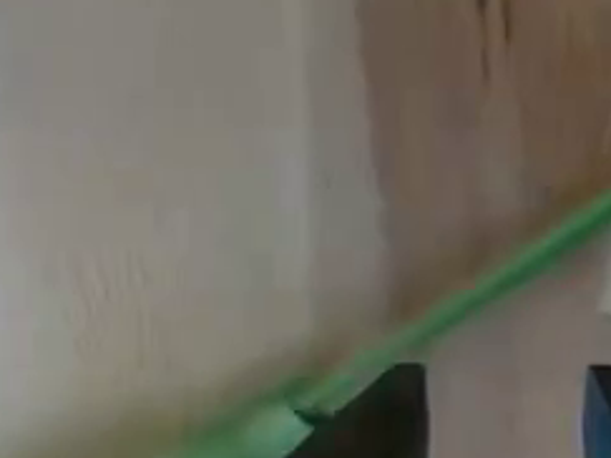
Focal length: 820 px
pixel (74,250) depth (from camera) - 13.4 centimetres.
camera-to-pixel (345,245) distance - 12.4 centimetres.
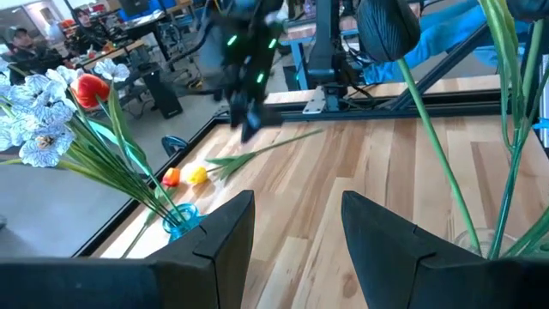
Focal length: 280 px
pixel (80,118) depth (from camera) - 24.4 centimetres.
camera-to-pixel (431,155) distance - 50.2 centimetres.
